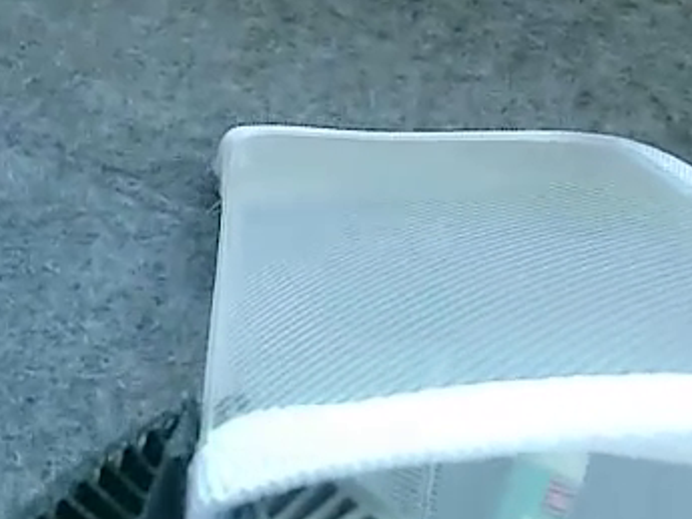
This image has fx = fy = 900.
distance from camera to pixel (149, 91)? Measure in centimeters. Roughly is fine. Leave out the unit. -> 32
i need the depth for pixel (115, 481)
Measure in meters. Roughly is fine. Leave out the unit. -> 0.11
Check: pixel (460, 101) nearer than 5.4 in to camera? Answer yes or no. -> No.
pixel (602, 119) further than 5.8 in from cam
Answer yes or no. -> Yes.
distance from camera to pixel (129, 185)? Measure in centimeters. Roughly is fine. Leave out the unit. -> 30
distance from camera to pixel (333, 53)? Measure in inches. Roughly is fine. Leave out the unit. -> 13
